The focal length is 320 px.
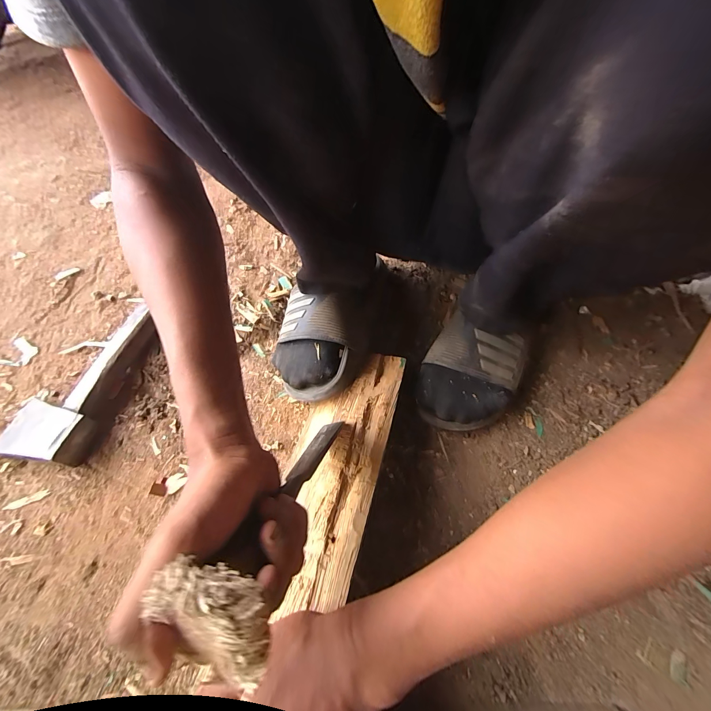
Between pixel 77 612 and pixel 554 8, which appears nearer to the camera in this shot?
pixel 554 8

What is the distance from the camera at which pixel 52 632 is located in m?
0.281

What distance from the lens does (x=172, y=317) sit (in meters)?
0.222

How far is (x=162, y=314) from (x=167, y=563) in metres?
0.158

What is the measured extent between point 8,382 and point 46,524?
0.217 metres

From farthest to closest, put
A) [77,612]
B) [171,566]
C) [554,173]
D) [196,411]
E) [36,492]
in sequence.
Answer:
1. [36,492]
2. [77,612]
3. [196,411]
4. [171,566]
5. [554,173]

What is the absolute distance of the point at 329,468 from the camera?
11.92 inches

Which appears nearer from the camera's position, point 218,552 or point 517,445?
point 218,552

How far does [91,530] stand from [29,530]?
0.202 feet

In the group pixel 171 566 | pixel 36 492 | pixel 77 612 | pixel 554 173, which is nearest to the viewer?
pixel 554 173

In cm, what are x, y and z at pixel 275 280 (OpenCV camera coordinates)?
(-12.6, -11.7, 50.7)

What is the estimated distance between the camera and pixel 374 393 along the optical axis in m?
0.354

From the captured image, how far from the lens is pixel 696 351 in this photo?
5.99 inches

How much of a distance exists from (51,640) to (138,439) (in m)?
0.177

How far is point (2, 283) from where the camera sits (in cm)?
52.3

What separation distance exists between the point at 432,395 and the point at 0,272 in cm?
72.2

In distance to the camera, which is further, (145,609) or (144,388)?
(144,388)

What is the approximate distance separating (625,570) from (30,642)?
1.465ft

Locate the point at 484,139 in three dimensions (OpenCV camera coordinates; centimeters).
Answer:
(5.8, -9.8, 14.6)

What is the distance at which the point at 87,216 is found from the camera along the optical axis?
0.618 meters

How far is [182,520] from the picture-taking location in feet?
0.517

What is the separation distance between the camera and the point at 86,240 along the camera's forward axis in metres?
0.581

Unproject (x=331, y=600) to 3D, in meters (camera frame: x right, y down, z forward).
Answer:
(-0.018, 0.184, 0.243)
